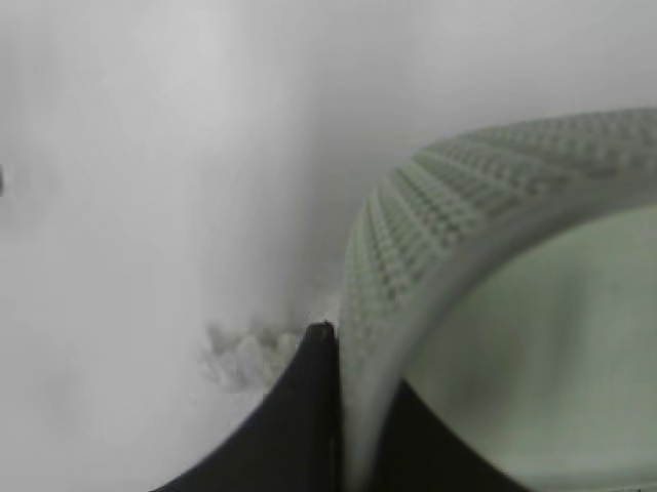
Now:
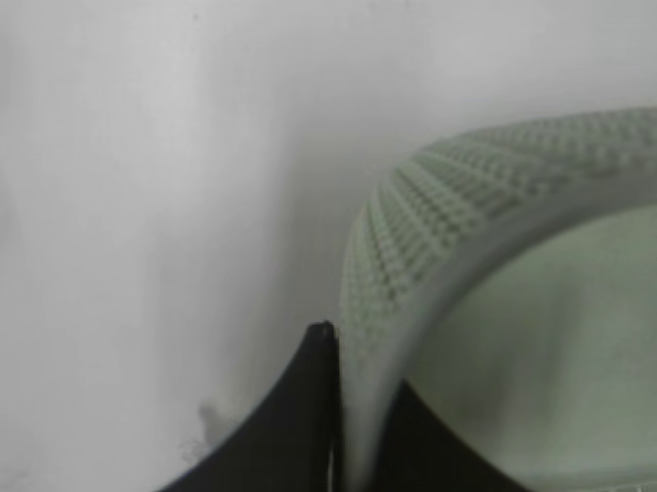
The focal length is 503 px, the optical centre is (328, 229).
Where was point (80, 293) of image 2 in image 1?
[108, 243]
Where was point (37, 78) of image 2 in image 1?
[67, 77]
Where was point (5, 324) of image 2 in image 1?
[51, 268]
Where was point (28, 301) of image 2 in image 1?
[68, 250]
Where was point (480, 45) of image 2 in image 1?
[415, 40]
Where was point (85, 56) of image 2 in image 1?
[104, 59]
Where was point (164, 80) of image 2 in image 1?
[165, 75]
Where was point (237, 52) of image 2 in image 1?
[221, 52]
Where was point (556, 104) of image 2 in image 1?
[479, 85]
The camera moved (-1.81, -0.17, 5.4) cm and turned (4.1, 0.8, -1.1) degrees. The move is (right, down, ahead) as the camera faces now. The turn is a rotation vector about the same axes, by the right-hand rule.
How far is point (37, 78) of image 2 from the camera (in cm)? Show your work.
In image 1: (67, 77)
Lens distortion: small
Corrected for the turn = (67, 77) rotated by (-4.1, -0.8, 1.1) degrees = (66, 110)
Shift in y = 110 - 78 = 32 px
Pixels from centre = 110 - 229 = -119 px
Depth = (focal length * move down - pixels from centre * move ahead) / shift = (503 * (-0.17) - (-119) * 5.4) / 32 = (-85.51 - (-642.6)) / 32 = 557.09 / 32 = 17.4 cm
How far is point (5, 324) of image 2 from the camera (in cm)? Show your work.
In image 1: (51, 268)
Lens distortion: small
Corrected for the turn = (51, 268) rotated by (-4.1, -0.8, 1.1) degrees = (38, 299)
Shift in x = 38 - 5 = 33 px
Pixels from centre = 38 - 328 = -290 px
Depth = (focal length * move right - pixels from centre * move ahead) / shift = (503 * (-1.81) - (-290) * 5.4) / 33 = (-910.43 - (-1566)) / 33 = 655.57 / 33 = 19.9 cm
